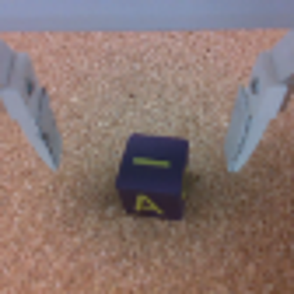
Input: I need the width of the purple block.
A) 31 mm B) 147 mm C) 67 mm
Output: A
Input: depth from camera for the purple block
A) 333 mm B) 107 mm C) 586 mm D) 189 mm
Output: D
